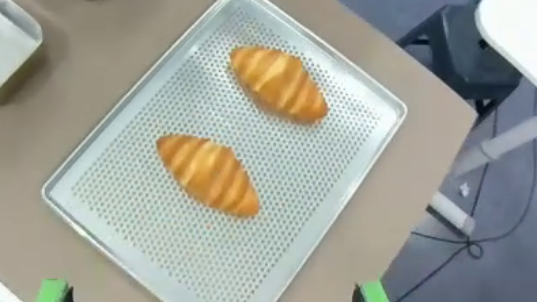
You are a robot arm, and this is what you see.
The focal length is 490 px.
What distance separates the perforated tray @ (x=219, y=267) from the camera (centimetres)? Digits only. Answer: 58.5
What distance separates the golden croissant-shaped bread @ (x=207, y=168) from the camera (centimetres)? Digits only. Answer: 57.0
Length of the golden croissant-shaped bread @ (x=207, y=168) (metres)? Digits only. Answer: 0.124
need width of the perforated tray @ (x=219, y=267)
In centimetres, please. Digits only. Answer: 30.9
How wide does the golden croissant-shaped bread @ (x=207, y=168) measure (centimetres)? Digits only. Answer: 6.9
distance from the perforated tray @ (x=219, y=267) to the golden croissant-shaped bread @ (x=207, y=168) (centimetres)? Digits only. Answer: 12.3
